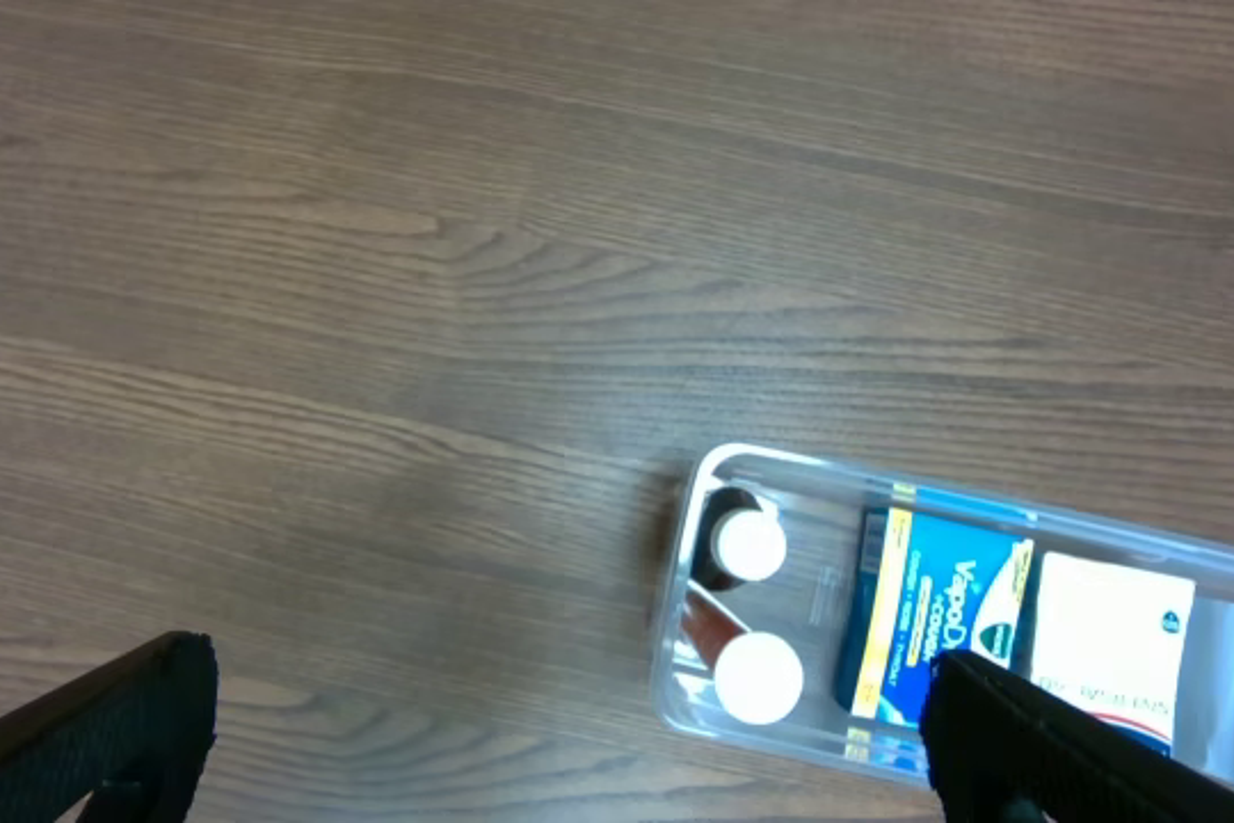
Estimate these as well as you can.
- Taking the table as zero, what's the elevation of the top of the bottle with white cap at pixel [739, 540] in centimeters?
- 12 cm
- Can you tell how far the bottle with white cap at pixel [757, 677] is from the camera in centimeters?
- 29 cm
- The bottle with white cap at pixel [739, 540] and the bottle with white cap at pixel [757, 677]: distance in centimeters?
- 6 cm
